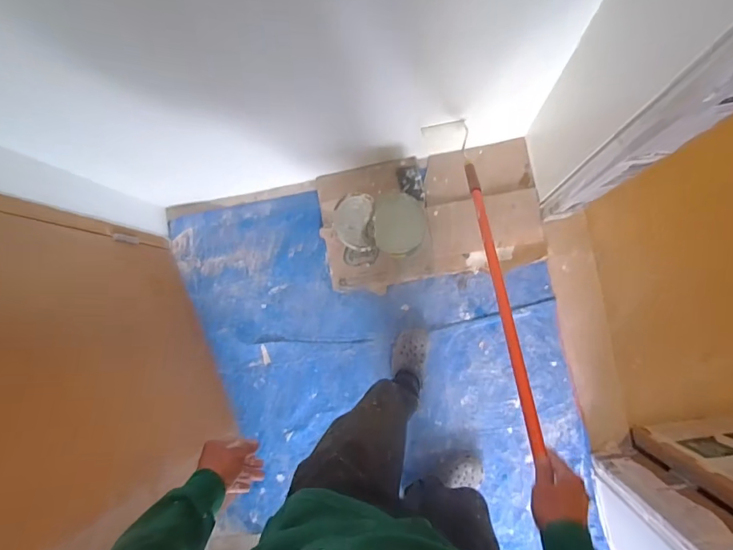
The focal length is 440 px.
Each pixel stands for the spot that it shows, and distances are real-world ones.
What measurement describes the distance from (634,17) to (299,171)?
3.244 feet

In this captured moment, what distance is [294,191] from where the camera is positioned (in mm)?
1445

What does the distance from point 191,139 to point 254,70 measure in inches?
12.87

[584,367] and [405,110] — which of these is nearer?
[405,110]

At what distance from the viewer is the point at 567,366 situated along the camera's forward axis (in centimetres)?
130.6

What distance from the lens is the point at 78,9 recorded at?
104.0cm

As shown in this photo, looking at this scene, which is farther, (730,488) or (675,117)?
(730,488)

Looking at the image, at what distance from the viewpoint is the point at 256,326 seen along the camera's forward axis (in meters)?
1.416

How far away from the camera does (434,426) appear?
4.352 feet

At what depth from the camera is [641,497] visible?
0.952 m

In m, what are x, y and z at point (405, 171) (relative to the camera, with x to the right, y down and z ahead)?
(0.124, -0.327, 1.399)

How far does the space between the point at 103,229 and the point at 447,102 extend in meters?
0.974

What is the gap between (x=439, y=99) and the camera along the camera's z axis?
109.2 centimetres

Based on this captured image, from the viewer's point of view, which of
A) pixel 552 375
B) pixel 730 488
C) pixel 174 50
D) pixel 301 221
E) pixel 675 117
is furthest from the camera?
pixel 301 221

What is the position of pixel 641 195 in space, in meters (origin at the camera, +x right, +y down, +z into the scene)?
(0.903, -0.260, 1.450)

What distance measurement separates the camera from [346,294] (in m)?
1.414

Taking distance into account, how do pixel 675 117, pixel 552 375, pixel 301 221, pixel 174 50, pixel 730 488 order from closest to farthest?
1. pixel 675 117
2. pixel 730 488
3. pixel 174 50
4. pixel 552 375
5. pixel 301 221

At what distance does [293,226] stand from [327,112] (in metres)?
0.374

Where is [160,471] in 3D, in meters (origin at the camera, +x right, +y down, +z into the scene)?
(-0.481, 0.460, 1.035)

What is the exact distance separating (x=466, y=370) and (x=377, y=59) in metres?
0.900

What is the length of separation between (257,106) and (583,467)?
1405 millimetres

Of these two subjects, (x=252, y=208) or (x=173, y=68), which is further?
(x=252, y=208)

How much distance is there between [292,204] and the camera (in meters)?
1.457
